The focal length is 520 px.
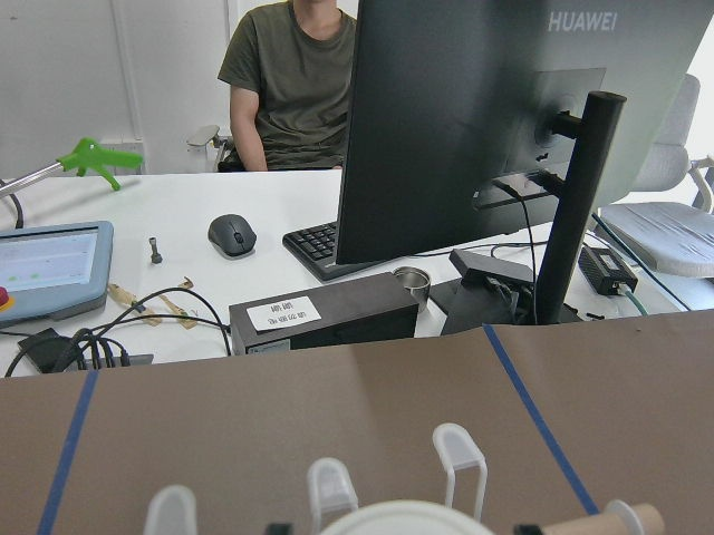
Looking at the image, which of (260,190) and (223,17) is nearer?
(260,190)

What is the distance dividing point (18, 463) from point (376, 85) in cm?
43.5

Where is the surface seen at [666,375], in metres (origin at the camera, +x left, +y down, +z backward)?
(-0.314, 0.111, -0.524)

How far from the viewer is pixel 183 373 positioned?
486 mm

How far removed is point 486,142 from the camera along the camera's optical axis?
0.58m

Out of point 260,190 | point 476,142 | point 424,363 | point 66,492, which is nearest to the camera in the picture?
point 66,492

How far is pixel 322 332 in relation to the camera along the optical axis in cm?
61.3

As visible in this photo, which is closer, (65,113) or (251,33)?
(251,33)

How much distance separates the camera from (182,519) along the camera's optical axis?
20.9 centimetres

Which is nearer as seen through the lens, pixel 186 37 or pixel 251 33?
pixel 251 33

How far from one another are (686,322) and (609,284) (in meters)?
0.21

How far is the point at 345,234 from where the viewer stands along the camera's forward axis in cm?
57.7

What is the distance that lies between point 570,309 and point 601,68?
1.134ft

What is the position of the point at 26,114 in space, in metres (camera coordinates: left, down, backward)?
(1.337, -0.611, -2.069)

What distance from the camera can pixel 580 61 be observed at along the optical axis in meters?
0.58

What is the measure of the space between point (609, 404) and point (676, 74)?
0.48 m

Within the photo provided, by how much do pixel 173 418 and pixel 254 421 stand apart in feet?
0.23

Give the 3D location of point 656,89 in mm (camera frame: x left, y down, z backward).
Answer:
(-401, -237, -692)

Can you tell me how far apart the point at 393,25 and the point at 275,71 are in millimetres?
1157

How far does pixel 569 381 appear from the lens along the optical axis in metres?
0.51

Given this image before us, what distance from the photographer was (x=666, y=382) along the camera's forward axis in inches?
20.27

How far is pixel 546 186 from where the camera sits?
2.192 ft

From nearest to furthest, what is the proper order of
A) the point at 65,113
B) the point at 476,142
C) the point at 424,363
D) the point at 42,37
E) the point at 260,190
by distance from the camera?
the point at 424,363
the point at 476,142
the point at 260,190
the point at 42,37
the point at 65,113
